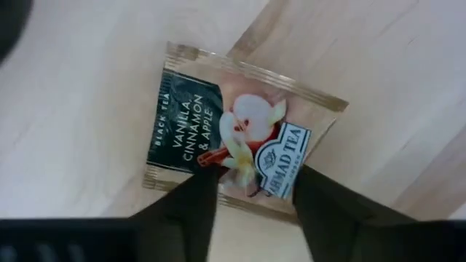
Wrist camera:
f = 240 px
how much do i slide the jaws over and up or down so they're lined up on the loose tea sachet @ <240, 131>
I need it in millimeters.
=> left 8, then up 28
